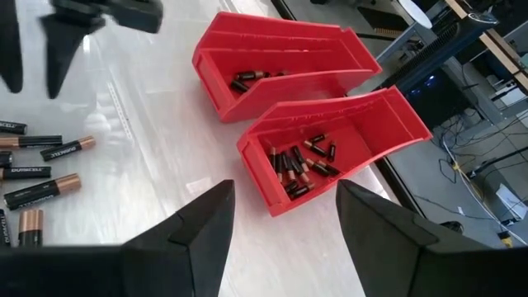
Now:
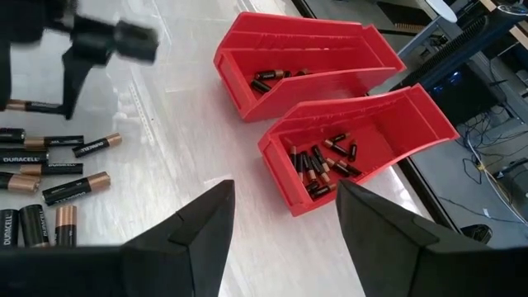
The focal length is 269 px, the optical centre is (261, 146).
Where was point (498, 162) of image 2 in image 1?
[471, 161]
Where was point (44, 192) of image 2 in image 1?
[6, 196]
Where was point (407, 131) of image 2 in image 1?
[385, 132]
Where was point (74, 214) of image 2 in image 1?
[40, 218]
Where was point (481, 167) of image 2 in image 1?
[456, 167]
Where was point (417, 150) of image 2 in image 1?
[393, 150]
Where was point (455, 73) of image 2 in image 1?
[431, 77]
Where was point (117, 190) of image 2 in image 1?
[89, 193]
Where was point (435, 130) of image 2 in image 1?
[410, 131]
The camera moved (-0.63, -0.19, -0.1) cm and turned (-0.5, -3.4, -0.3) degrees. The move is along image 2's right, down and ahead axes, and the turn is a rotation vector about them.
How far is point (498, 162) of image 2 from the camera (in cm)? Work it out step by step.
Match in image 1: (471, 161)
Lens distortion: small
With the camera's turn undone = (471, 161) rotated by (0.5, 3.4, 0.3) degrees = (498, 161)
Disparity in y = 161 - 162 = -1 px, too small to triangulate
Depth: about 283.1 cm
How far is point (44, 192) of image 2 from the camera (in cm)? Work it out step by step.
Match in image 1: (6, 196)
Lens distortion: small
With the camera's turn undone = (6, 196) rotated by (0.5, 3.4, 0.3) degrees = (35, 190)
Disparity in x = 35 - 44 = -9 px, too small to triangulate
Depth: about 21.6 cm
